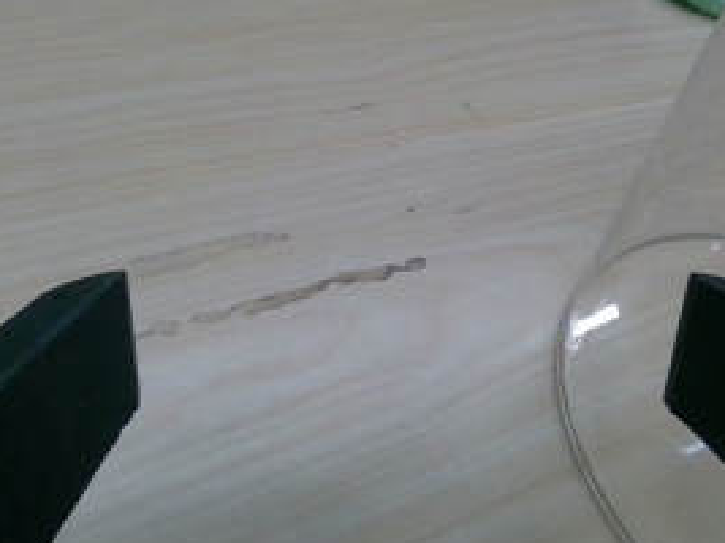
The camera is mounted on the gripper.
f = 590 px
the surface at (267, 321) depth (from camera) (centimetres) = 16.9
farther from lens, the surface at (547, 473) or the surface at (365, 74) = surface at (365, 74)
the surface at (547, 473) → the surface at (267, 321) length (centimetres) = 8.4
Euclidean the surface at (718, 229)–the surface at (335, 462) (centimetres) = 16.4
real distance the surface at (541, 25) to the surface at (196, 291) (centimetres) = 22.8
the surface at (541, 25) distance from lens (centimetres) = 29.7
